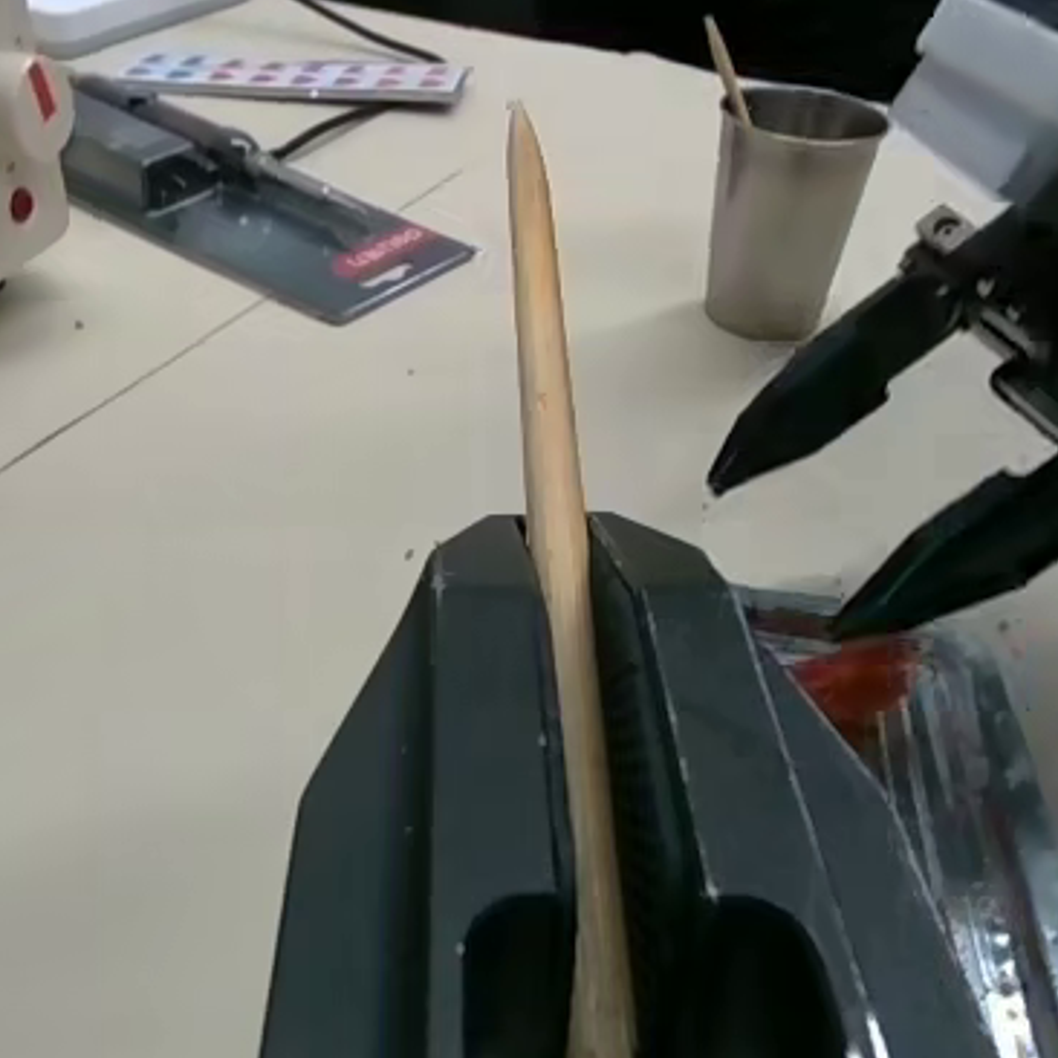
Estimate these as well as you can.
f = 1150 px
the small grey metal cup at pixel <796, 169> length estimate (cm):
10
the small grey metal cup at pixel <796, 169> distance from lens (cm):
41
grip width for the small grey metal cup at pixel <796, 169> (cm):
5
